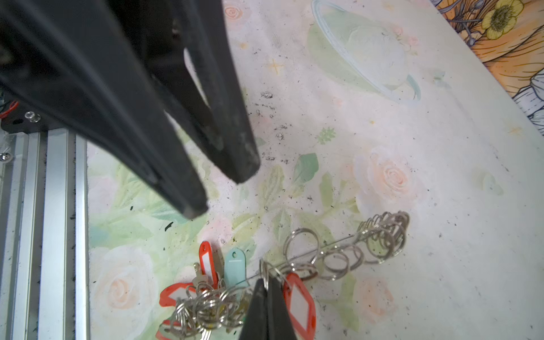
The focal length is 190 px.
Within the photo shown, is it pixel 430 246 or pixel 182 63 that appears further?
pixel 430 246

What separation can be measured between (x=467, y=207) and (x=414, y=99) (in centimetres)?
17.8

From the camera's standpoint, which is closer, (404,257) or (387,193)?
(404,257)

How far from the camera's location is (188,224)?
8.59 inches

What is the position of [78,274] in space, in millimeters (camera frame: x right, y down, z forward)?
(-191, 89, 193)

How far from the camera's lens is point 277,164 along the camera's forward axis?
0.840 feet

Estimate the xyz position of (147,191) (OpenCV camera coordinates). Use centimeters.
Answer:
(-14.0, 1.3, 22.5)

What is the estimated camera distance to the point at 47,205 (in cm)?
21.0

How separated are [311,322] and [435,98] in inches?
16.23

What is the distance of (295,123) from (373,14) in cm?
32.8

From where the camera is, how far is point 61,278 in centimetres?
19.1

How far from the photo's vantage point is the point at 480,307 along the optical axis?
0.226 metres

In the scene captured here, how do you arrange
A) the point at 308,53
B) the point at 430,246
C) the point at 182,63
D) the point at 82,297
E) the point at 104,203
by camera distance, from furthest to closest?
the point at 308,53 → the point at 430,246 → the point at 104,203 → the point at 82,297 → the point at 182,63

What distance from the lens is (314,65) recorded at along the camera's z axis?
32.8 cm

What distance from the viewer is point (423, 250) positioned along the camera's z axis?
24.1cm

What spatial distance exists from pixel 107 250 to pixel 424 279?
1.188ft

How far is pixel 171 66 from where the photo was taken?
84mm
